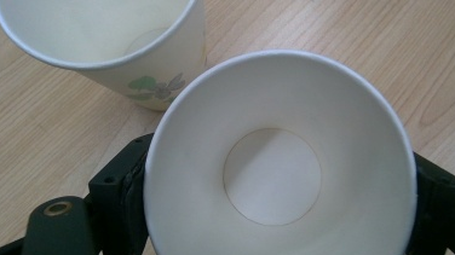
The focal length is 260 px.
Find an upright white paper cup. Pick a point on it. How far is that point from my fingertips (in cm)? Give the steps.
Where the fingertips would meet: pixel (256, 149), depth ≈ 11.2 cm
Upright white paper cup: pixel (280, 175), depth ≈ 13.1 cm
Ahead = object depth - fingertip depth = 13.1 - 11.2 = 1.9 cm
Right of the fingertips ≈ 1.3 cm
Down from the fingertips ≈ 1.3 cm
Straight-line distance = √(ahead² + right² + down²) = √(1.9² + 1.3² + 1.3²) = 2.6 cm
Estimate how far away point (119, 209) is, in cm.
6.7
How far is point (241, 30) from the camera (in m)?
0.166
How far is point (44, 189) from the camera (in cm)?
15.3
